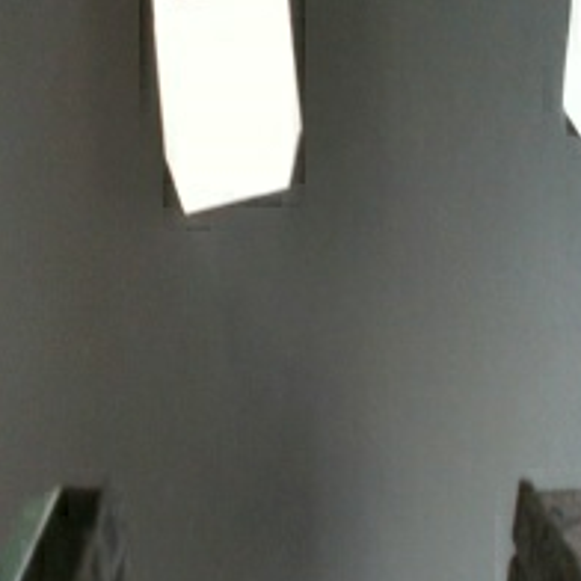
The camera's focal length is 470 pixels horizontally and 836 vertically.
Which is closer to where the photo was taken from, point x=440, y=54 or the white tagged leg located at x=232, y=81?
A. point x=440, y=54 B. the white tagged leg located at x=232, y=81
B

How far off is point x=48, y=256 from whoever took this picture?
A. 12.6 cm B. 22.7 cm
A

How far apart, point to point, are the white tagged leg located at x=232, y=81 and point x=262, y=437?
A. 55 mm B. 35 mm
A

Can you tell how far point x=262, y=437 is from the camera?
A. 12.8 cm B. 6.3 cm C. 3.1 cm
A

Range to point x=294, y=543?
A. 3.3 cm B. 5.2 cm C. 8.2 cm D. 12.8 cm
D

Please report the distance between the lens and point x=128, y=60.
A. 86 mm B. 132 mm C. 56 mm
B

